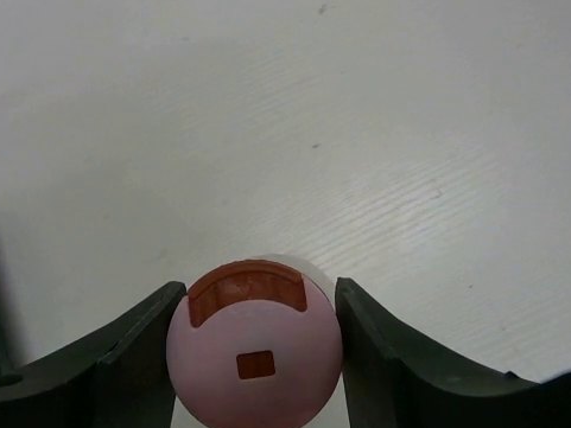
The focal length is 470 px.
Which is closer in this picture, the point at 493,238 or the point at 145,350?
the point at 145,350

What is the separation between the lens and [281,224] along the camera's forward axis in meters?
0.260

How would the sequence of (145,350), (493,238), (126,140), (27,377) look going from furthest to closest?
(126,140) → (493,238) → (145,350) → (27,377)

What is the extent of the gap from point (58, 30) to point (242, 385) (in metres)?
0.282

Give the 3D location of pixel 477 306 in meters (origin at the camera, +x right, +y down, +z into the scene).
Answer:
(0.101, 0.049, 0.245)

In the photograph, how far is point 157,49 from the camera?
29.1 cm

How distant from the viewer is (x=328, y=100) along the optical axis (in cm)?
27.7

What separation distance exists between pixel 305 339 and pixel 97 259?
0.187 m

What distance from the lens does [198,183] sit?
268mm

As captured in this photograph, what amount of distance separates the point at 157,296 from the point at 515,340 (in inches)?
7.77

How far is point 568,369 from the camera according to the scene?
0.236 m

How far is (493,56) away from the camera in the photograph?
0.280m

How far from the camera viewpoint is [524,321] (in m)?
0.243

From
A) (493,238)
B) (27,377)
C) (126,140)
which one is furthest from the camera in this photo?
(126,140)

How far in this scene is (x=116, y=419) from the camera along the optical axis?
0.084 meters

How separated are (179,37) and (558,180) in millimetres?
238

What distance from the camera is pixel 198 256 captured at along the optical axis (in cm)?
25.8

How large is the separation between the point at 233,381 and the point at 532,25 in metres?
0.282

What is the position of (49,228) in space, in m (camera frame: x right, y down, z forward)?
(-0.137, 0.008, 0.266)

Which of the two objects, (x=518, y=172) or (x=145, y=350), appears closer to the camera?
(x=145, y=350)

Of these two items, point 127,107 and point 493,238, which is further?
point 127,107

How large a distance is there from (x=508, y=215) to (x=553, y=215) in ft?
0.080

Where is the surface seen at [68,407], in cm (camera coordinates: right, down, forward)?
(-3.1, 2.8, 6.5)
